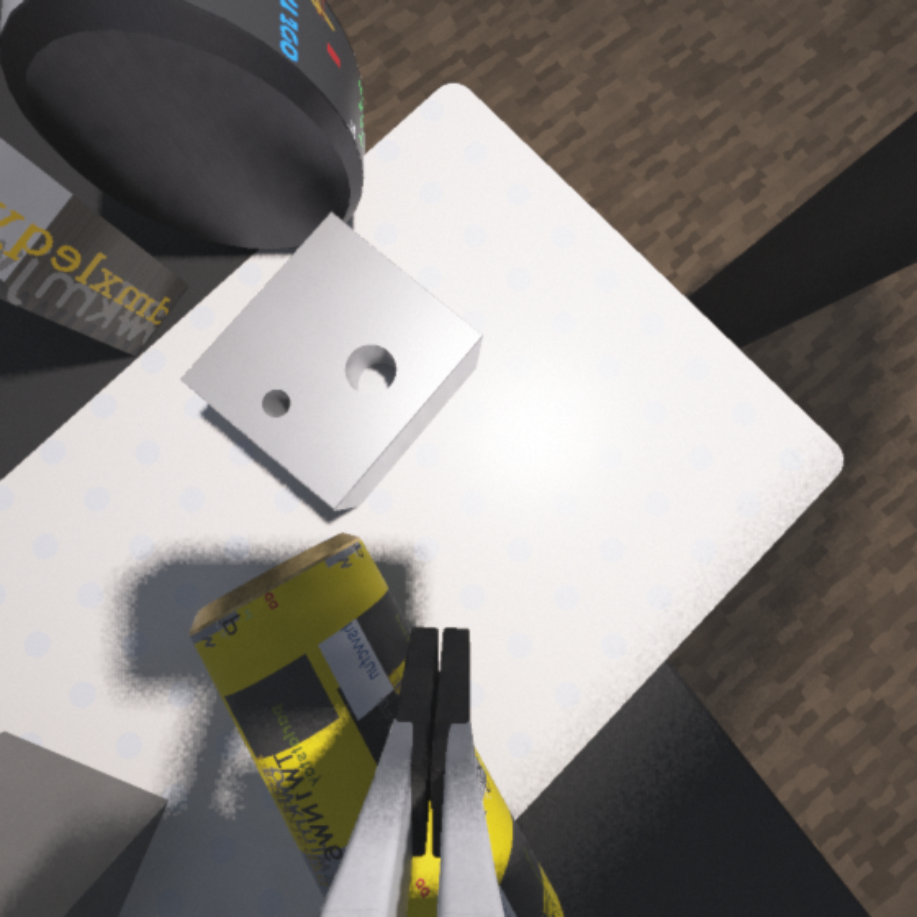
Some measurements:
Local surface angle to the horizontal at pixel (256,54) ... 56°
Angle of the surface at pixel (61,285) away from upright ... 0°
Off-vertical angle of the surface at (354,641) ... 48°
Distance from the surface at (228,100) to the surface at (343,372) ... 7 cm
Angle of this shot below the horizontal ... 86°
